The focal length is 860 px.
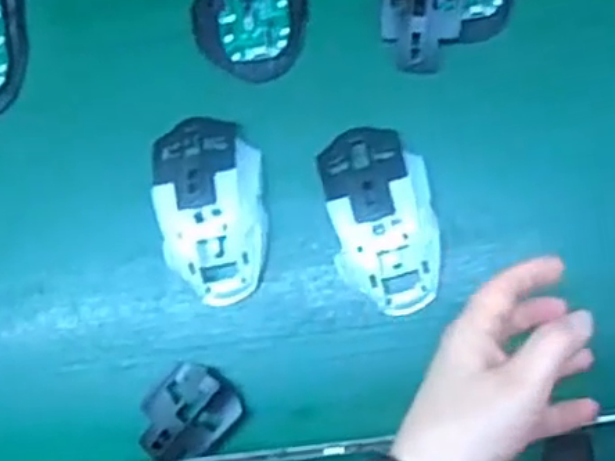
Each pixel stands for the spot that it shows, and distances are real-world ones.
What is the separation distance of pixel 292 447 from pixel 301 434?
0.011 metres

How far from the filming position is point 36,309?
0.581m

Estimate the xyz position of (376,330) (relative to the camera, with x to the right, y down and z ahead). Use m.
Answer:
(0.044, 0.063, 0.540)

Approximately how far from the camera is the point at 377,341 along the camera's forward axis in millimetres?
540

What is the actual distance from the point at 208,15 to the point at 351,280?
198mm

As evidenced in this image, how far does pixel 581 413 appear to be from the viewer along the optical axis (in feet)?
1.401

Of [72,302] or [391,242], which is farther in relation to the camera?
[72,302]

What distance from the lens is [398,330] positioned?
0.539m

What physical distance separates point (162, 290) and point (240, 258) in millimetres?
62

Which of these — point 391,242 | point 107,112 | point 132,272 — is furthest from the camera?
point 107,112

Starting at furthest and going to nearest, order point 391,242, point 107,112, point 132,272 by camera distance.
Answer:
point 107,112
point 132,272
point 391,242

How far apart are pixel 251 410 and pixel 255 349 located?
0.124ft

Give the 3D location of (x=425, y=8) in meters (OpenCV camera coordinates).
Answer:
(0.075, -0.140, 0.539)

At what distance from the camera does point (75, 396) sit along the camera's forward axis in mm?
587

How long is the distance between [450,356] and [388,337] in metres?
0.155

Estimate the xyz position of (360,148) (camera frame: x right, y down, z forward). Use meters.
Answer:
(0.033, -0.050, 0.529)

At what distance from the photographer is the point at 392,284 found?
21.43 inches

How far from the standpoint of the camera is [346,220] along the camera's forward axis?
516 millimetres

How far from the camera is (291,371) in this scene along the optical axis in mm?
543

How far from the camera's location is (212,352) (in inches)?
21.65

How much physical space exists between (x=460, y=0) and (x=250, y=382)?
0.903 feet

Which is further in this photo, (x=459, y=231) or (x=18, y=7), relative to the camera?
(x=18, y=7)

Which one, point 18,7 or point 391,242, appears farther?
point 18,7
